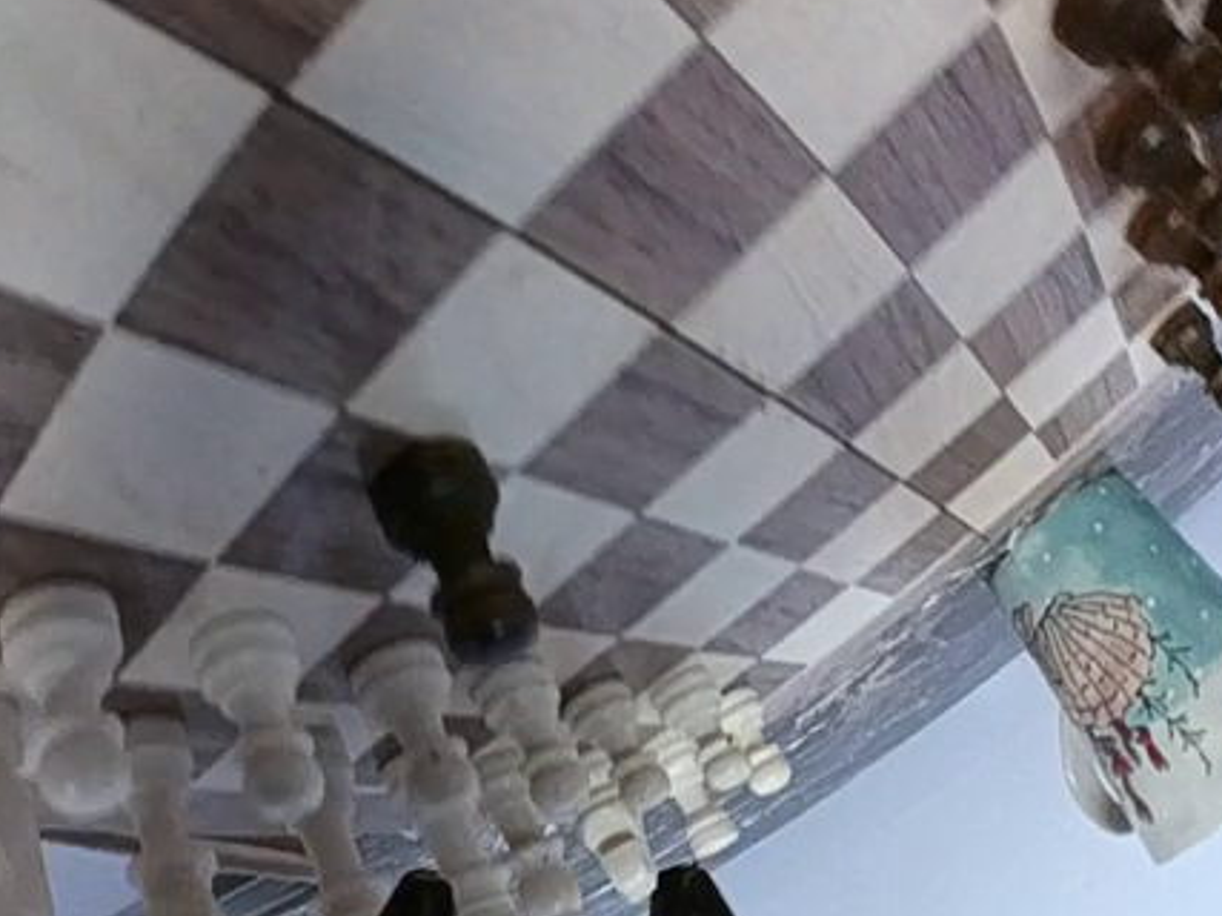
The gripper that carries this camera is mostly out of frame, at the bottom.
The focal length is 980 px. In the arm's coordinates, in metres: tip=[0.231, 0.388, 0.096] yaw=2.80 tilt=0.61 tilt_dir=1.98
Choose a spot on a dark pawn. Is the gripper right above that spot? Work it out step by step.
Dark pawn: pixel (436, 496)
Going straight down, the gripper lands at: (413, 613)
Offset right in the picture: about 0.008 m
Offset up in the picture: about 0.008 m
Picture right, in the arm's axes = (cos(yaw), sin(yaw)) = (cos(2.80), sin(2.80)) = (-0.942, 0.335)
Picture up, in the arm's axes = (-sin(yaw), cos(yaw)) = (-0.335, -0.942)
Move = offset right * picture right + offset up * picture up = 0.008 * (-0.942, 0.335) + 0.008 * (-0.335, -0.942) = (-0.010, -0.005) m
Target = tip + move = (0.231, 0.388) + (-0.010, -0.005) = (0.221, 0.383) m
Distance to move = sqrt((-0.010)^2 + (-0.005)^2) = 0.011 m
Lined up (within 0.02 m)? 0.011 < 0.02, so yes
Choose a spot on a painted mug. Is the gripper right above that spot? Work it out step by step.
Painted mug: pixel (1180, 685)
Going straight down, the gripper lands at: (413, 613)
Offset right in the picture: about 0.238 m
Offset up in the picture: about -0.180 m
Picture right, in the arm's axes = (cos(yaw), sin(yaw)) = (cos(2.80), sin(2.80)) = (-0.942, 0.335)
Picture up, in the arm's axes = (-sin(yaw), cos(yaw)) = (-0.335, -0.942)
Move = offset right * picture right + offset up * picture up = 0.238 * (-0.942, 0.335) + (-0.180) * (-0.335, -0.942) = (-0.164, 0.249) m
Target = tip + move = (0.231, 0.388) + (-0.164, 0.249) = (0.067, 0.637) m
Distance to move = sqrt((-0.164)^2 + 0.249^2) = 0.298 m
Lined up (within 0.02 m)? 0.298 >= 0.02, so no
